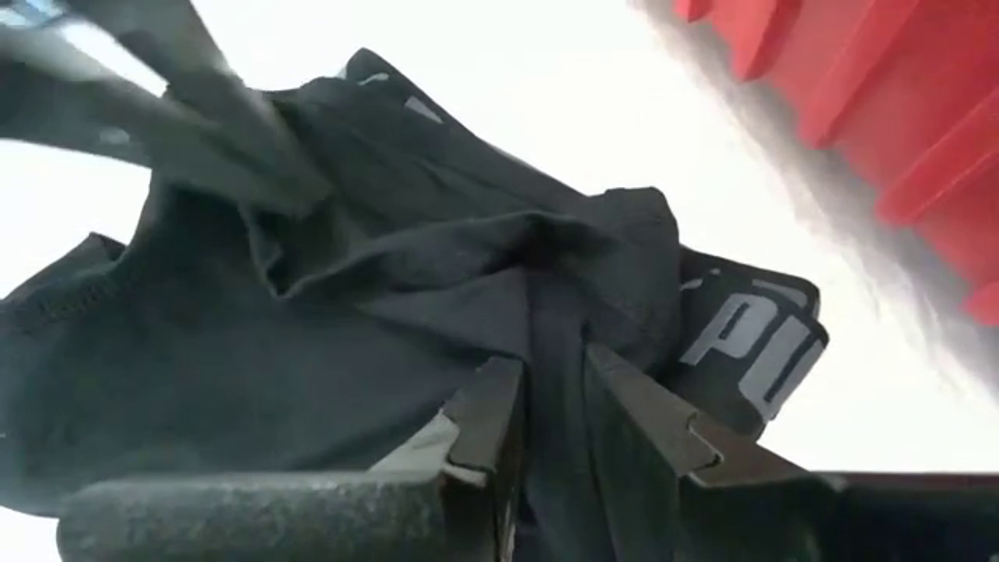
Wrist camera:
Question: How far laterally do the gripper fingers have to travel to be aligned with the white printed waistband near [750, 352]? Reply in plain English.
Answer: 4.6 centimetres to the right, roughly.

Question: Relative to the gripper's current aim, how far over and up or down is the black cloth near [556, 352]? Reply in plain English.
Answer: You'd go 0.2 centimetres to the right and 0.0 centimetres up.

Question: Distance from the jaw tips to the black cloth near [556, 352] along the approach axis? Reply in plain English.
Answer: 0.7 centimetres along the approach axis.

Question: How much further along its pointing direction must the tool tip go to reach the level of the white printed waistband near [750, 352]? Reply in plain English.
Answer: About 0.7 centimetres.

